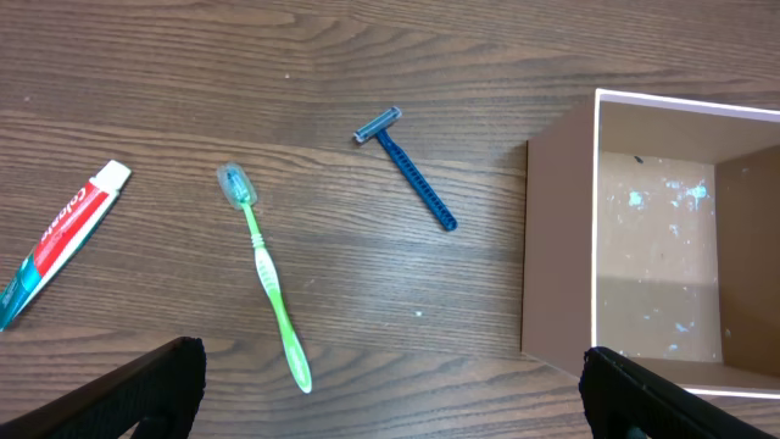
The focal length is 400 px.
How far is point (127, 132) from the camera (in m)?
0.32
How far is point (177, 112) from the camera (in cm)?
32.8
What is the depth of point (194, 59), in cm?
33.6
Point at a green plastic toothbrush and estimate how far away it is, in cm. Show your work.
Position in the image: (234, 181)
Edge pixels: (228, 164), (311, 383)
Span in pixels = √((311 - 228)² + (383 - 164)²) = 234 px
Real span ≈ 18.0 cm
Depth = focal length · real span / span in pixels = 400 · 18.0 / 234 = 30.8 cm
